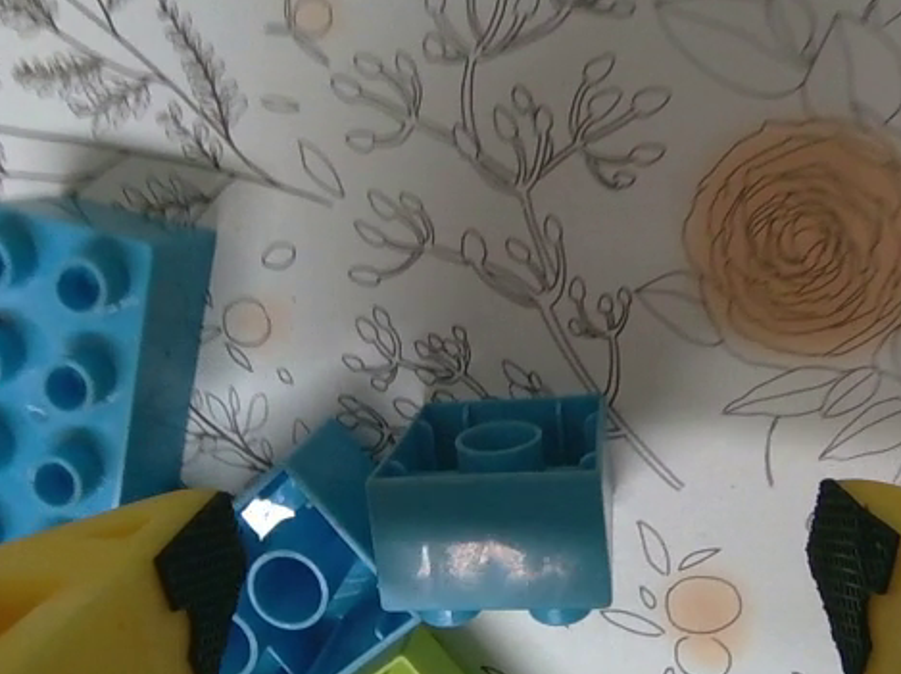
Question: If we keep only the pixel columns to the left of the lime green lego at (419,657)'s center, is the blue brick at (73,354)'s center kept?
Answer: yes

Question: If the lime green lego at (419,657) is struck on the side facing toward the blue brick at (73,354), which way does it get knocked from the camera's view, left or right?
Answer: right

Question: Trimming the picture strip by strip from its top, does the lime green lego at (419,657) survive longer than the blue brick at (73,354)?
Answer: yes

